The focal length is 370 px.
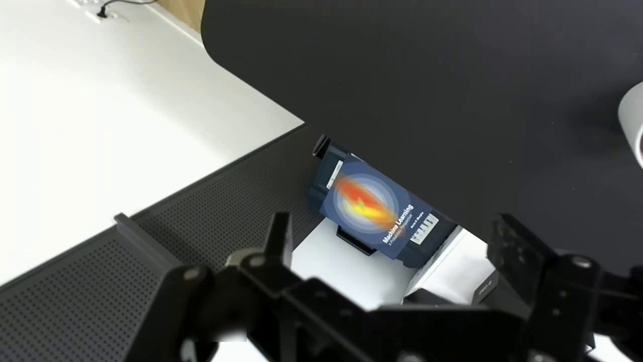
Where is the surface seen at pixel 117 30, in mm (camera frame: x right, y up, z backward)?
(-753, 554, -1345)

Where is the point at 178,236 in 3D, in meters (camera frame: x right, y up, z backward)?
(-0.332, -0.122, -0.840)

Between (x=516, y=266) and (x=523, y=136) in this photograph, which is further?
(x=523, y=136)

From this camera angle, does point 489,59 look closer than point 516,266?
No

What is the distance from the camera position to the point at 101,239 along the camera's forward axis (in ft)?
2.50

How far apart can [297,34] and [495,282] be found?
63.4 cm

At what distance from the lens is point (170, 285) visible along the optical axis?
0.337ft

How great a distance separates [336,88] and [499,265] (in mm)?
476

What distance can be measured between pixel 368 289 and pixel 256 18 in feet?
2.34

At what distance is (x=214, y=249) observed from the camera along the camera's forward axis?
0.86 metres

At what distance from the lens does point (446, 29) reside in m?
0.48

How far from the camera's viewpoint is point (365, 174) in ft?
2.95

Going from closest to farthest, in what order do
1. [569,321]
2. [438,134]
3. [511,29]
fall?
[569,321] < [511,29] < [438,134]

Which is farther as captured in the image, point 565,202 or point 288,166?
point 288,166

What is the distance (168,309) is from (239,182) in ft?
3.18

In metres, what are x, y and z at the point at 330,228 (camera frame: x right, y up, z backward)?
(0.020, -0.133, -1.085)

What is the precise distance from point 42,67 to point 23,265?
65.9 cm

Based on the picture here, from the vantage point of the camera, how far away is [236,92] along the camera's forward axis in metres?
1.39

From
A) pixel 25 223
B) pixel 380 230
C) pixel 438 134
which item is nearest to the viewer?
pixel 438 134

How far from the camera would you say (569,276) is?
10.6 centimetres

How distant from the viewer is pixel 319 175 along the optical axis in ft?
3.31

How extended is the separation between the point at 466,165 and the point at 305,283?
19.68 inches

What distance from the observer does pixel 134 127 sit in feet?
3.38
